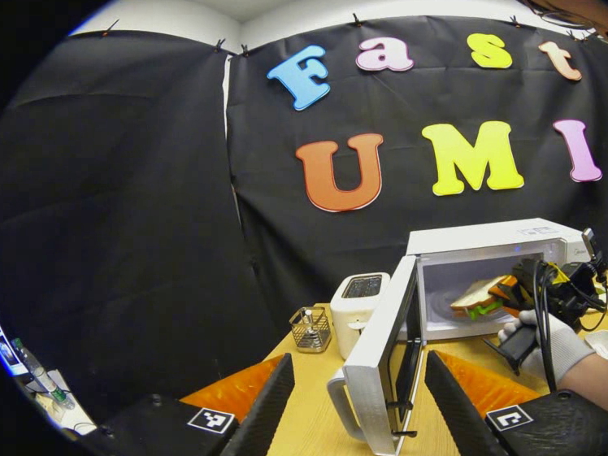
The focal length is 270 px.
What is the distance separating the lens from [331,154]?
854mm

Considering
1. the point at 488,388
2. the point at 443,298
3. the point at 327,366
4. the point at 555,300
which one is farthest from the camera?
the point at 443,298

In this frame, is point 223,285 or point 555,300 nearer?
point 555,300

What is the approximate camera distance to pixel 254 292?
922 millimetres

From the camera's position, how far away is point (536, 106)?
0.56 meters

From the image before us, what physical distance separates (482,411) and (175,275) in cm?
83.9

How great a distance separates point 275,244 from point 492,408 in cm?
89.0

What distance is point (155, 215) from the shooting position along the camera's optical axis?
71.8 cm

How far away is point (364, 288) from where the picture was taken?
1.703ft

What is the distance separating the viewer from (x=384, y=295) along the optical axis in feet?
0.94

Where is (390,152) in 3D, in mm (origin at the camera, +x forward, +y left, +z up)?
(796, -275, 291)

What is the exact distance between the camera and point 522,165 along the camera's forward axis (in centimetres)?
63.2

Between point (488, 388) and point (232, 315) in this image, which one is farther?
point (232, 315)

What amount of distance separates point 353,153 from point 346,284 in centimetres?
51.3

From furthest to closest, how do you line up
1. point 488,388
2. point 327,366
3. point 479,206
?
point 479,206, point 327,366, point 488,388

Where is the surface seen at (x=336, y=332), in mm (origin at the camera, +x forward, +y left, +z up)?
(474, -58, -233)

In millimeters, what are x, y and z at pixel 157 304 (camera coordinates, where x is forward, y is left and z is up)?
(682, 470, -247)

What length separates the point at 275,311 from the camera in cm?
96.5

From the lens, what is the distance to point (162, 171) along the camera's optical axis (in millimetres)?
739

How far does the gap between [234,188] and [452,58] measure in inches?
39.46

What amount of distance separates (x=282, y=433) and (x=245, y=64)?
1371mm

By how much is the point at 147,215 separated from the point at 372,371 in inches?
30.62

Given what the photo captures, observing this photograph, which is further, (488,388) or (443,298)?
(443,298)
